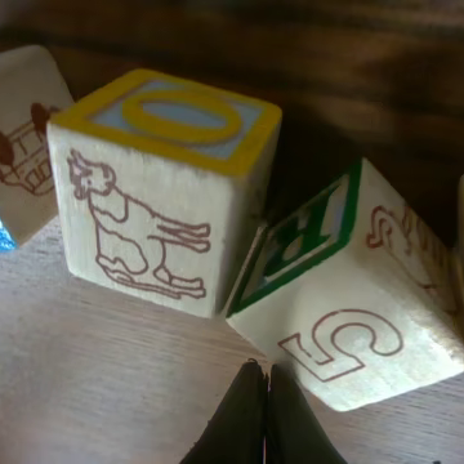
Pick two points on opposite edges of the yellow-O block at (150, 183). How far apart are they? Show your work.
Physical size: about 3.9 cm
Edge pixels: (120, 290), (180, 78)
Size in the image = sqrt((180 - 120)^2 + (290 - 78)^2) = 220 px
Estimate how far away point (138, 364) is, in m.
0.145
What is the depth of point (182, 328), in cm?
12.7
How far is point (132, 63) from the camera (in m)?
0.083
